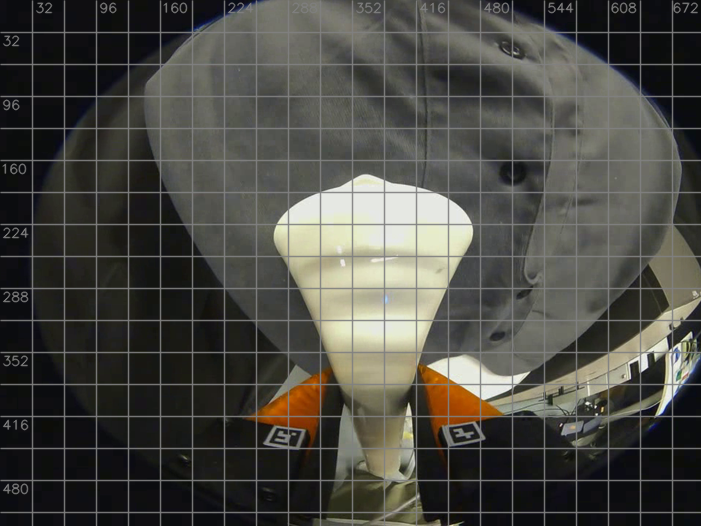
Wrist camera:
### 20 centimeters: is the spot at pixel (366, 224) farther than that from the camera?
No

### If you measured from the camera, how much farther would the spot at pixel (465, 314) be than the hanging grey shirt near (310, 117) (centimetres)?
Roughly 7.6 centimeters farther from the camera.

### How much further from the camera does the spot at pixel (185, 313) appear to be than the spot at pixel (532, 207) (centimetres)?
by 52.9 centimeters

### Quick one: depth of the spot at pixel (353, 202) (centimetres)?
About 11.0 centimeters from the camera.

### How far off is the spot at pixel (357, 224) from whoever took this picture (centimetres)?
Roughly 11.1 centimeters from the viewpoint.

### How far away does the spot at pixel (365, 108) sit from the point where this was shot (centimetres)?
The depth is 9.3 centimeters.

